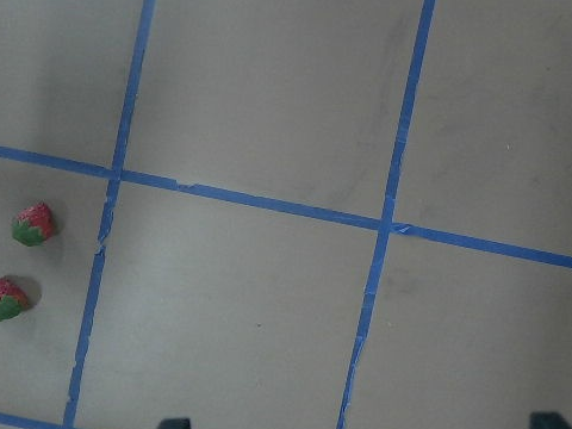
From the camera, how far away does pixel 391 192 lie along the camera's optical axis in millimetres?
488

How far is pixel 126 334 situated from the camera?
50.2 centimetres

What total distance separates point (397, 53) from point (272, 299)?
245 mm

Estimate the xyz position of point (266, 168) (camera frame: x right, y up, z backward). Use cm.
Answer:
(-1.7, 4.1, -49.4)

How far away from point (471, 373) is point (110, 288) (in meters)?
0.332

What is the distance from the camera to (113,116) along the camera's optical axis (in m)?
0.501

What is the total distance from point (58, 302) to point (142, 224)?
0.337ft

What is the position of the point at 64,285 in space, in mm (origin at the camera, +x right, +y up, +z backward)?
(-197, -64, -504)

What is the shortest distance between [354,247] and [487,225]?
0.120 m

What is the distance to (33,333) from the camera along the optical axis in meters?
0.506

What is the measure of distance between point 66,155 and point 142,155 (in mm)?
68

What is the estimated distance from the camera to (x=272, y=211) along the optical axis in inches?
19.45

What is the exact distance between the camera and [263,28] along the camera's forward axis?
1.618 feet

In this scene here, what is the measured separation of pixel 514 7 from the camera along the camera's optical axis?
481mm

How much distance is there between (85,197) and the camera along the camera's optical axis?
0.503m

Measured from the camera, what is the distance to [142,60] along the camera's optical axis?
499 mm

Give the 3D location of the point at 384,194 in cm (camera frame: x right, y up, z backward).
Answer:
(8.7, 1.7, -48.9)

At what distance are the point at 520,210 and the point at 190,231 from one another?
0.965ft
